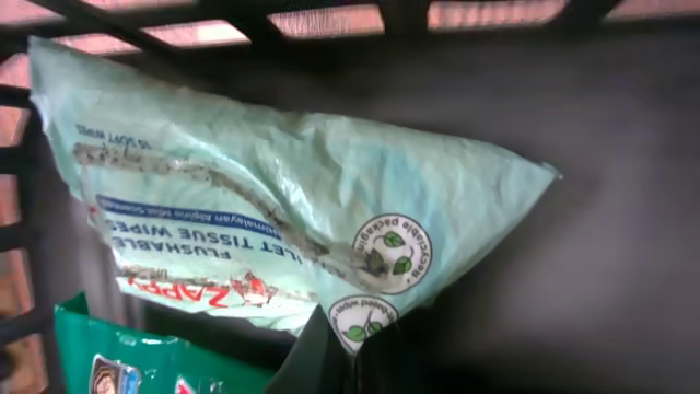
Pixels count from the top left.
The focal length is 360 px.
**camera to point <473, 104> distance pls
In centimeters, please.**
9.7 centimeters.

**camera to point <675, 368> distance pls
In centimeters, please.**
9.7 centimeters.

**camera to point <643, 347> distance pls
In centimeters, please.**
9.8 centimeters.

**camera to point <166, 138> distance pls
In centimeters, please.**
9.2 centimeters.

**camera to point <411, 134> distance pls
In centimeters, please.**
8.5 centimeters.

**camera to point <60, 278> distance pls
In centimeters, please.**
13.8 centimeters.

